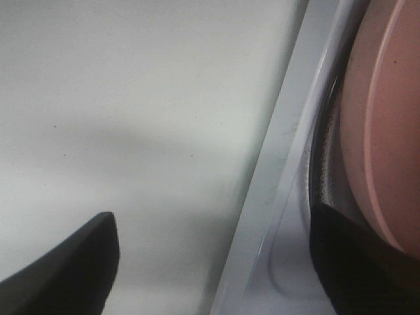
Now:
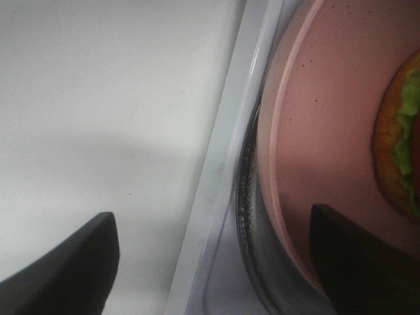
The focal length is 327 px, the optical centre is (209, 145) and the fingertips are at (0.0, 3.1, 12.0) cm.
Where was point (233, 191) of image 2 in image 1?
[306, 151]
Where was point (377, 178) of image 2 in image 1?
out of view
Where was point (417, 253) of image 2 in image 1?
out of view
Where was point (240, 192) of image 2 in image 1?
[314, 152]
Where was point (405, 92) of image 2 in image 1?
out of view
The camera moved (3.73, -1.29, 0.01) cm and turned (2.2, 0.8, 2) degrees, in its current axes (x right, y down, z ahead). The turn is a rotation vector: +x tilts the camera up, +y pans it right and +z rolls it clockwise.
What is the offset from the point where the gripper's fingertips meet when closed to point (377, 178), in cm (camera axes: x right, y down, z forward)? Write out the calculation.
In image 1: out of view, so can't triangulate
Depth by eye ≈ 18.5 cm
Right of the camera = (x − centre x) × depth / focal length = (377 − 209) × 18.5 / 327 = 9.5 cm
Down from the camera = (y − centre y) × depth / focal length = (178 − 145) × 18.5 / 327 = 1.9 cm
From the fingertips = (right, down, depth) − fingertips = (9.5, 1.9, 18.5) − (0.0, 3.1, 12.0) = (9.5, -1.2, 6.5) cm
If I closed now, would that point be between the fingertips? no
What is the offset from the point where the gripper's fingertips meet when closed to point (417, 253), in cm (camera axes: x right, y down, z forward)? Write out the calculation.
In image 1: out of view, so can't triangulate
Depth by eye ≈ 20.2 cm
Right of the camera ≈ 12.7 cm
Down from the camera ≈ 6.6 cm
From the fingertips = (right, down, depth) − fingertips = (12.7, 6.6, 20.2) − (0.0, 3.1, 12.0) = (12.7, 3.5, 8.2) cm
If I closed now, would that point be between the fingertips? no
